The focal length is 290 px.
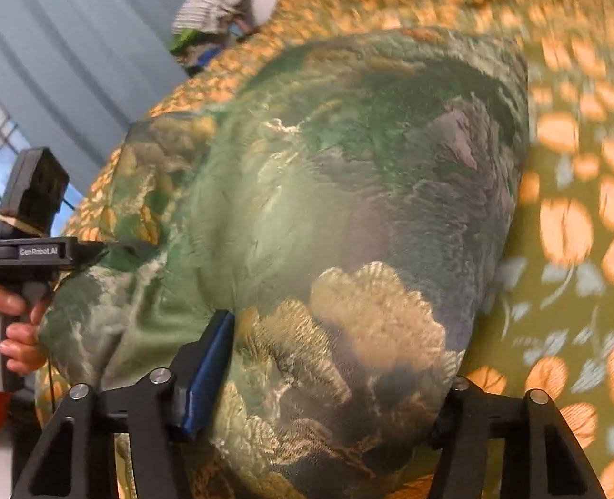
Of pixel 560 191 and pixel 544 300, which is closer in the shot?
pixel 544 300

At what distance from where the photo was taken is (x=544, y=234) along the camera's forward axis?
13.9cm

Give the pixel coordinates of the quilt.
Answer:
[336,216]

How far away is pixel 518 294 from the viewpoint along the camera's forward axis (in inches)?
5.19

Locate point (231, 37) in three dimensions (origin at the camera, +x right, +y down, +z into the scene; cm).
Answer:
(-52.6, -144.2, 157.4)

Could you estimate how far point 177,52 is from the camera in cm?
141.3

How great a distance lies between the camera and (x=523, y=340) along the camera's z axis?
0.389 feet

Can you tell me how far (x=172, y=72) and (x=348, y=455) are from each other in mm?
1938

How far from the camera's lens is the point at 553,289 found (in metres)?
0.121

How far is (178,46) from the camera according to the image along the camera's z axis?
4.588ft

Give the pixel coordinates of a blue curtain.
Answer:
(74, 49)

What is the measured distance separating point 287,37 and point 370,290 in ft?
3.254

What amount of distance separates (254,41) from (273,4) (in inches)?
38.93

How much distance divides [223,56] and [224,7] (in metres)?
0.893

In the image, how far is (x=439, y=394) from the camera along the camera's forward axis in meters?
0.063

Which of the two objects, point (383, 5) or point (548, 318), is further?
point (383, 5)

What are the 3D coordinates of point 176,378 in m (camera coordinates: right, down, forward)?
(-0.039, 0.038, 0.075)

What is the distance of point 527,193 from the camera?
6.19 inches

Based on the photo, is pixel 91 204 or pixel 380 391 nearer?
pixel 380 391
